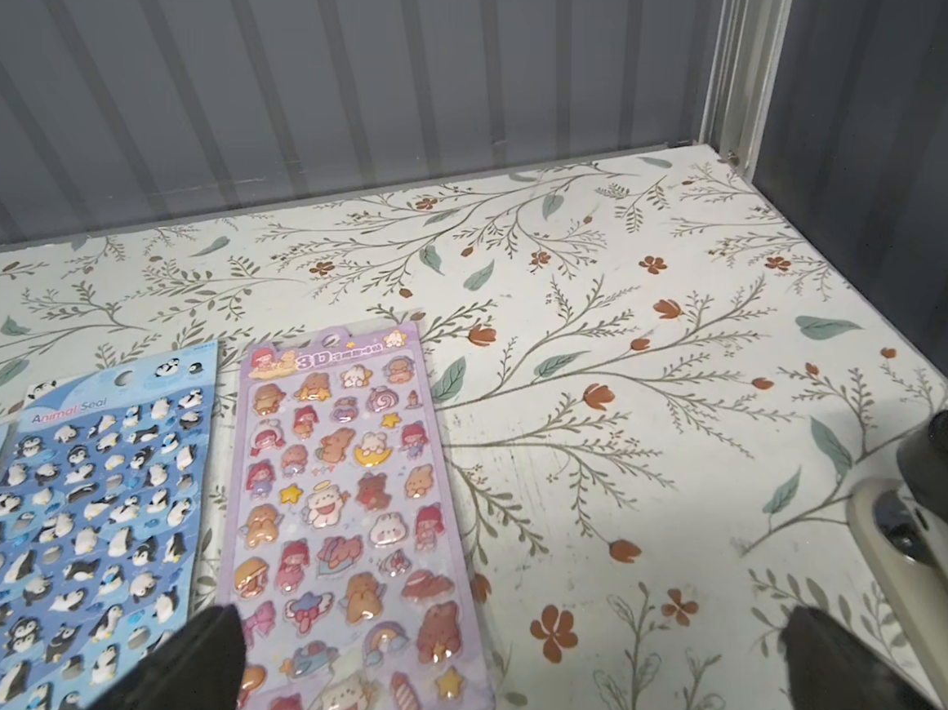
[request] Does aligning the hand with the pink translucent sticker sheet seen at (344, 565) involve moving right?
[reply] no
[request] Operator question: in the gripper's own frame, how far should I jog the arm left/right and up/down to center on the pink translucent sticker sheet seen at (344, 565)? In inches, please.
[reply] left: 2.7 inches, down: 3.4 inches
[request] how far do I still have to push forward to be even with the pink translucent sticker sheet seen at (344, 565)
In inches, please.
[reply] 3.5 inches
